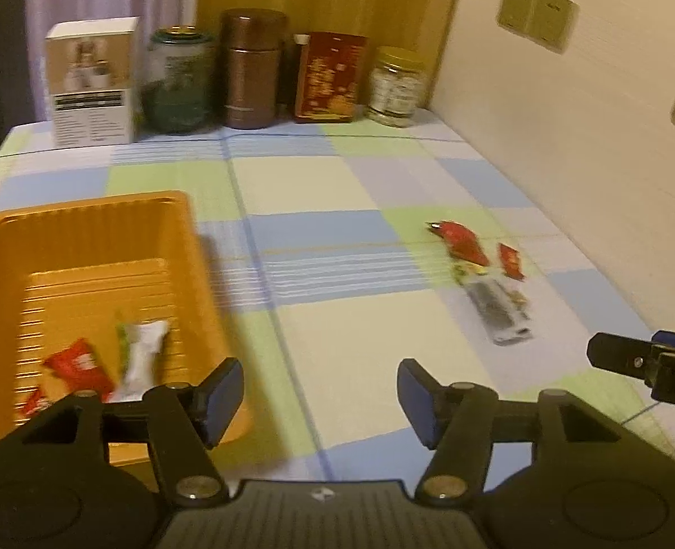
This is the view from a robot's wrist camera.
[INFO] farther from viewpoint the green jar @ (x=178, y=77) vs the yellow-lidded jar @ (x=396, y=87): the yellow-lidded jar
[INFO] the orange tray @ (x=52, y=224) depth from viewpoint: 34.1 cm
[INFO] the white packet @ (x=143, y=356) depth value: 29.6 cm
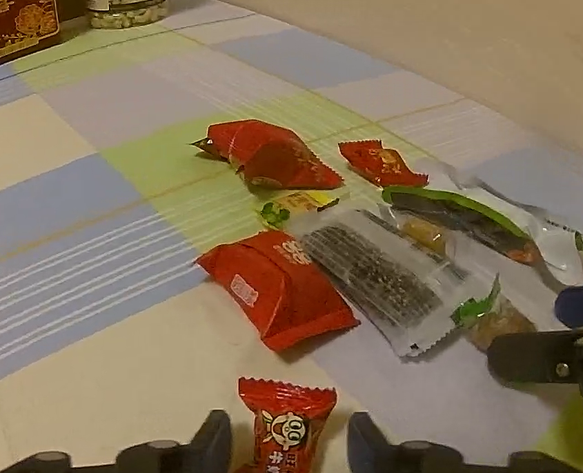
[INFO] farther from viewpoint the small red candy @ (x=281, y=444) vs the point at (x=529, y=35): the point at (x=529, y=35)
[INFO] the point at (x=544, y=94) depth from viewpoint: 37.5 cm
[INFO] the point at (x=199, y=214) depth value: 27.2 cm
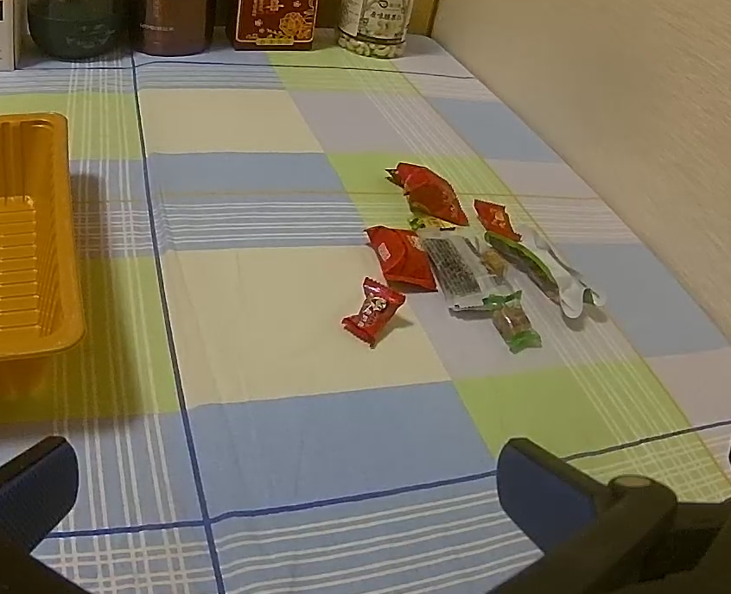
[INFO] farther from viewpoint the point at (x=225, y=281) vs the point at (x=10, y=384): the point at (x=225, y=281)
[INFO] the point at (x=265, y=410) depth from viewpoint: 37.8 cm
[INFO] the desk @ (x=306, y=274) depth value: 48.0 cm
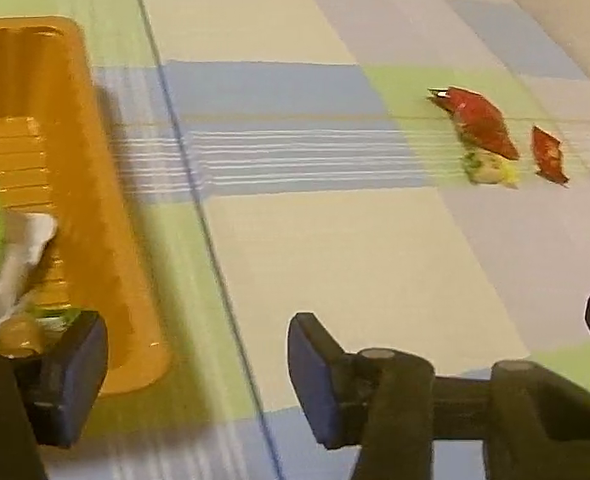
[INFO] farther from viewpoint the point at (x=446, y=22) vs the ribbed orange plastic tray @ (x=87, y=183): the point at (x=446, y=22)
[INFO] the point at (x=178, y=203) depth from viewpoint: 39.2 cm
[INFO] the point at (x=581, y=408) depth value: 8.5 cm
